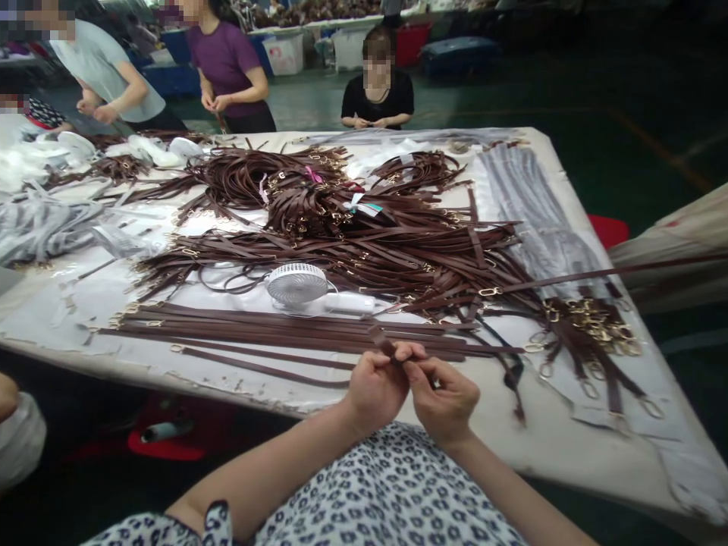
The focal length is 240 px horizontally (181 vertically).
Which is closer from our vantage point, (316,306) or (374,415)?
(374,415)

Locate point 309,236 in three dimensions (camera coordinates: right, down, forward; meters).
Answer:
(-0.211, -0.186, 0.894)

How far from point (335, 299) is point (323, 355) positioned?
8.29 inches

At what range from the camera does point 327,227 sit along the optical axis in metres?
0.863

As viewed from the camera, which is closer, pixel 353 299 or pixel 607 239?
pixel 353 299

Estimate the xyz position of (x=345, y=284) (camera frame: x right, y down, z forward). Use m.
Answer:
(-0.065, 0.048, 0.766)

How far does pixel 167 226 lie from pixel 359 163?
41.88 inches

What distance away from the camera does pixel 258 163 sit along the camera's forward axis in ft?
3.566

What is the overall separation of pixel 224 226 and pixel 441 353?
1057 mm

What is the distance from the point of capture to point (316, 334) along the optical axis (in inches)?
27.30

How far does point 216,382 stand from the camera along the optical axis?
587mm

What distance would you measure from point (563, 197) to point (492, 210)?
13.04 inches

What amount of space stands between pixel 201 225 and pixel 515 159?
1.554m

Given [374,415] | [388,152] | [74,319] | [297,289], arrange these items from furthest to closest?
[388,152] > [74,319] > [297,289] > [374,415]

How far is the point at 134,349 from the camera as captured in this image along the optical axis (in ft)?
2.082

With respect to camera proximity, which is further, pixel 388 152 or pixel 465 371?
pixel 388 152

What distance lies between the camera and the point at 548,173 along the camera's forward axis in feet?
4.149

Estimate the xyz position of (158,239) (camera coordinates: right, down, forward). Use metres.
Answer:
(-0.934, -0.206, 0.953)

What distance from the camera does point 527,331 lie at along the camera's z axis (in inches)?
28.99

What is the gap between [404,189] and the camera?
110.9 centimetres

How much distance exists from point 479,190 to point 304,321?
1075 mm

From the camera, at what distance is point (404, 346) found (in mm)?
329

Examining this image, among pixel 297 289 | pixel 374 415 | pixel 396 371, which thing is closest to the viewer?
pixel 374 415
